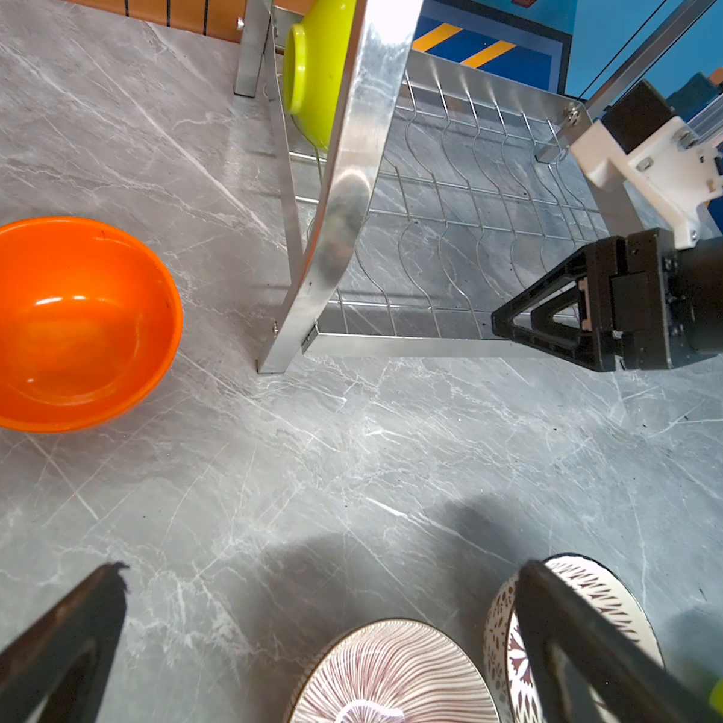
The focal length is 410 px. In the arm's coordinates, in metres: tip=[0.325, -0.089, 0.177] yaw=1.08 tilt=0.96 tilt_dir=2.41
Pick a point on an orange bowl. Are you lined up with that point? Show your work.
Orange bowl: pixel (52, 309)
Where the gripper would land, going straight down: (231, 572)
Offset right in the image: about -0.116 m
Offset up in the image: about 0.125 m
Image right, in the arm's axes = (cos(yaw), sin(yaw)) = (cos(1.08), sin(1.08)) = (0.471, 0.882)
Image up, in the arm's axes = (-sin(yaw), cos(yaw)) = (-0.882, 0.471)
Move = offset right * image right + offset up * image up = -0.116 * (0.471, 0.882) + 0.125 * (-0.882, 0.471) = (-0.165, -0.043) m
Goal = tip + move = (0.325, -0.089) + (-0.165, -0.043) = (0.160, -0.132) m
Distance to move = sqrt((-0.165)^2 + (-0.043)^2) = 0.171 m
Lined up (within 0.02 m)? 0.171 >= 0.02, so no
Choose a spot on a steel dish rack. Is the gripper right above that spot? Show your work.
Steel dish rack: pixel (442, 204)
Where the gripper would land, going straight down: (231, 572)
Offset right in the image: about 0.182 m
Offset up in the image: about 0.316 m
Image right, in the arm's axes = (cos(yaw), sin(yaw)) = (cos(1.08), sin(1.08)) = (0.471, 0.882)
Image up, in the arm's axes = (-sin(yaw), cos(yaw)) = (-0.882, 0.471)
Move = offset right * image right + offset up * image up = 0.182 * (0.471, 0.882) + 0.316 * (-0.882, 0.471) = (-0.193, 0.309) m
Goal = tip + move = (0.325, -0.089) + (-0.193, 0.309) = (0.132, 0.220) m
Distance to move = sqrt((-0.193)^2 + 0.309^2) = 0.364 m
Lined up (within 0.02 m)? 0.364 >= 0.02, so no
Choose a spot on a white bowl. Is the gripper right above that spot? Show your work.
White bowl: pixel (583, 573)
Where the gripper would land, going straight down: (231, 572)
Offset right in the image: about 0.208 m
Offset up in the image: about -0.001 m
Image right, in the arm's axes = (cos(yaw), sin(yaw)) = (cos(1.08), sin(1.08)) = (0.471, 0.882)
Image up, in the arm's axes = (-sin(yaw), cos(yaw)) = (-0.882, 0.471)
Move = offset right * image right + offset up * image up = 0.208 * (0.471, 0.882) + (-0.001) * (-0.882, 0.471) = (0.099, 0.183) m
Goal = tip + move = (0.325, -0.089) + (0.099, 0.183) = (0.424, 0.094) m
Distance to move = sqrt(0.099^2 + 0.183^2) = 0.208 m
Lined up (within 0.02 m)? 0.208 >= 0.02, so no
